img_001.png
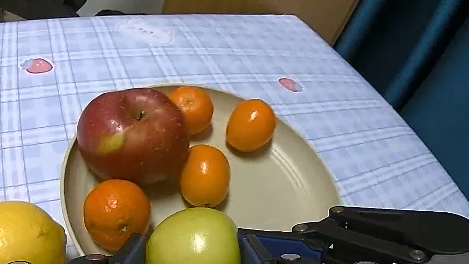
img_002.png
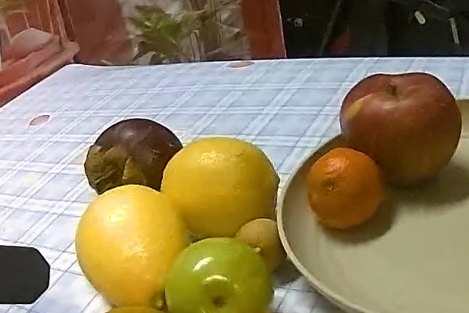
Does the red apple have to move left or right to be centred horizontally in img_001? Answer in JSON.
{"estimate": "right"}
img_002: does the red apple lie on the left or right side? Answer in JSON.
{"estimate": "right"}
